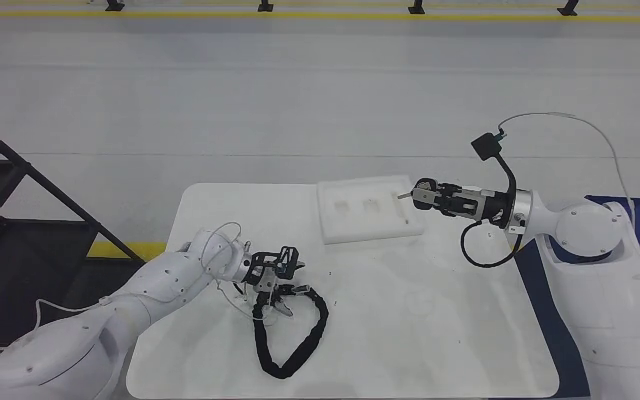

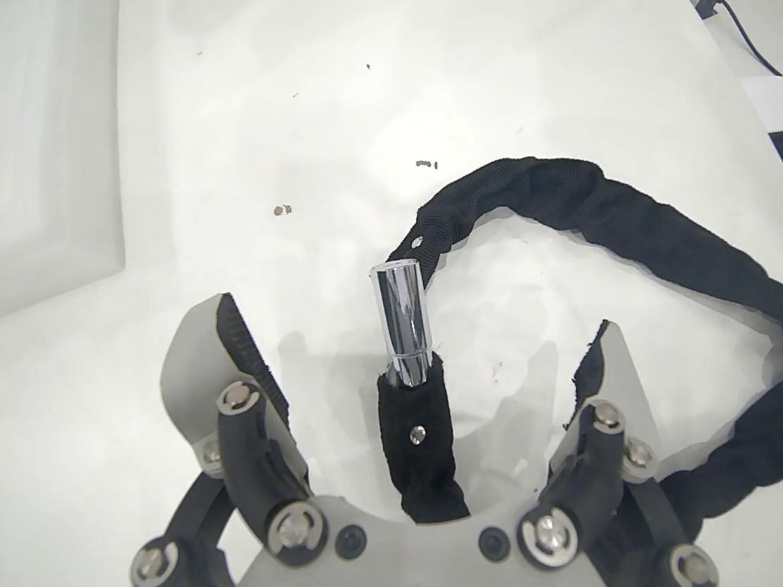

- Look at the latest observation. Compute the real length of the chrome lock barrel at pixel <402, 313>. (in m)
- I'd say 0.043 m.
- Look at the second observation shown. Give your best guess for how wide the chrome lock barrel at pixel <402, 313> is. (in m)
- Maybe 0.016 m.
